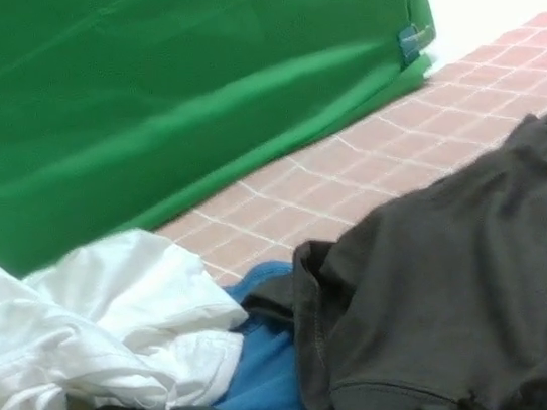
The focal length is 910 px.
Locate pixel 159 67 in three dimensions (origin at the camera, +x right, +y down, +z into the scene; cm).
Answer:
(-9.3, -11.2, 74.3)

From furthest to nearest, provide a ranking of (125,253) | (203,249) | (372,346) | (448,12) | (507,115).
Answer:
1. (448,12)
2. (507,115)
3. (203,249)
4. (125,253)
5. (372,346)

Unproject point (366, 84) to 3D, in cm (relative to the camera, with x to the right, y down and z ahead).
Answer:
(8.6, -11.4, 88.7)

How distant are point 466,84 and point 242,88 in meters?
0.23

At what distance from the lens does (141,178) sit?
756mm

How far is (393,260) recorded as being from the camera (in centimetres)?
55.2

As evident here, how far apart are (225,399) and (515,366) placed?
0.16 metres

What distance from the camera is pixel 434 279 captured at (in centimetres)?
54.4

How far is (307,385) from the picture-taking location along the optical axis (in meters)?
0.49

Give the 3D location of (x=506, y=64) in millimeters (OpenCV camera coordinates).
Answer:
(219, -133, 917)

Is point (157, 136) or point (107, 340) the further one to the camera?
point (157, 136)

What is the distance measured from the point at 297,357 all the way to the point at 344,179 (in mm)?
282

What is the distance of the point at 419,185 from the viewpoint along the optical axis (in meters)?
0.72

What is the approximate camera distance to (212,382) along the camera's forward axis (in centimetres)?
52.3

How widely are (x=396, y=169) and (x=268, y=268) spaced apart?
17.0 centimetres

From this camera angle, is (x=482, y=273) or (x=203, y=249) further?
(x=203, y=249)

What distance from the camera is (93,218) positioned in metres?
0.73

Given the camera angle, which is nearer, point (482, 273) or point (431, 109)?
point (482, 273)

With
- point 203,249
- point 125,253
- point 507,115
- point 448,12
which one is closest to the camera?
point 125,253

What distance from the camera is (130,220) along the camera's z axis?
757 mm

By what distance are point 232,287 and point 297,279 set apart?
98 millimetres

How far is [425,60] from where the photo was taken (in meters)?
0.93

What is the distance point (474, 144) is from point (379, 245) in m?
0.24
